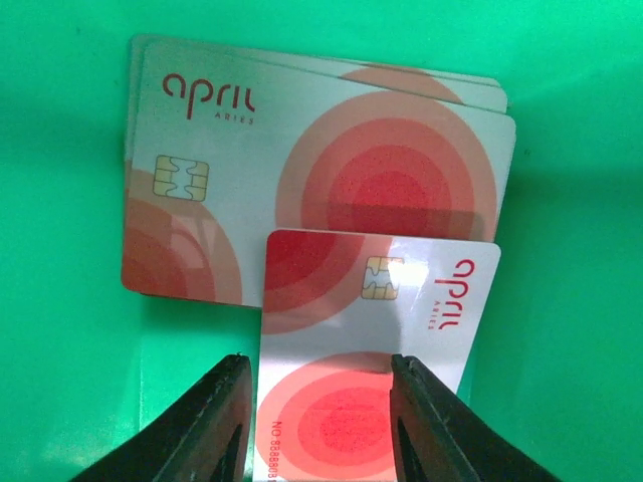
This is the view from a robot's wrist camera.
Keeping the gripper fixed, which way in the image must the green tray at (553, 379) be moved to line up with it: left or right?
left

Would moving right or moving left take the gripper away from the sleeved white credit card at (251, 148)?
right

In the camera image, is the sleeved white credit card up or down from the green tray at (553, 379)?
up

